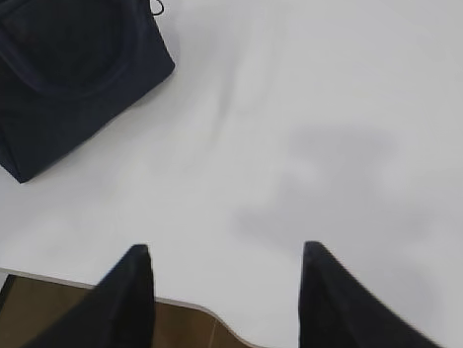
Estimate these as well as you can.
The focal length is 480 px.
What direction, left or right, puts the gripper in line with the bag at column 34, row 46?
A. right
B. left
B

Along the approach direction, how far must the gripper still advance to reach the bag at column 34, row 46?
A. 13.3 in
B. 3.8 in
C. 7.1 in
A

